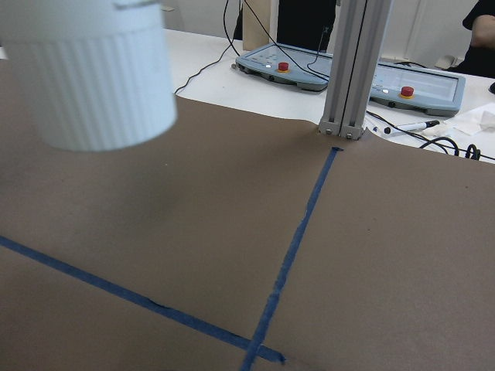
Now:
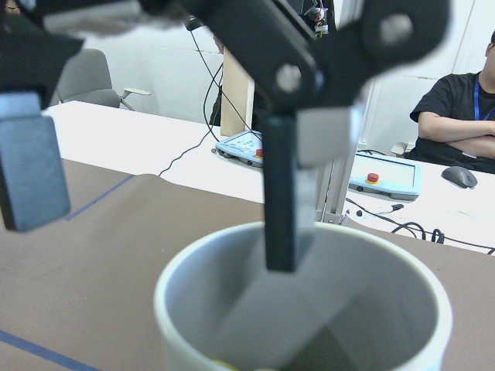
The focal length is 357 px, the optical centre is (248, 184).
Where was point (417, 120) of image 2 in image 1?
[471, 27]
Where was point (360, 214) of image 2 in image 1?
[388, 131]
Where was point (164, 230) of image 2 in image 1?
[169, 145]
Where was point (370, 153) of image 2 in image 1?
[409, 65]
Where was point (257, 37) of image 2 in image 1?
moved
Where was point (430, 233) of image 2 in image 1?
[464, 151]
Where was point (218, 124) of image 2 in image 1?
[240, 37]
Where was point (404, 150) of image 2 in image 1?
[451, 64]
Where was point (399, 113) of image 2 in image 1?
[449, 21]
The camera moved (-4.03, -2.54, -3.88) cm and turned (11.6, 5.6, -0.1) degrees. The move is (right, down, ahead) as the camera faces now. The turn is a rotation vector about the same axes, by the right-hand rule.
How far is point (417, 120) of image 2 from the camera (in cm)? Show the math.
Same point in image 1: (471, 27)
Lens distortion: small
Without the rotation = (471, 27) rotated by (-11.6, -5.6, 0.1) degrees = (414, 113)
Parallax in y = 113 - 120 = -7 px, too small to triangulate
Depth by eye ≈ 162.3 cm
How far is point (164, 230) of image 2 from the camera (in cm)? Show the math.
Same point in image 1: (169, 145)
Lens distortion: small
Without the rotation = (169, 145) rotated by (-11.6, -5.6, 0.1) degrees = (132, 217)
Parallax in x = 132 - 164 = -32 px
Pixels from centre = 132 - 248 = -116 px
Depth = (focal length × move right - pixels from centre × move ahead) / parallax = (357 × (-4.03) - (-116) × (-3.88)) / (-32) = (-1438.71 - 450.08) / (-32) = -1888.79 / (-32) = 59.0 cm
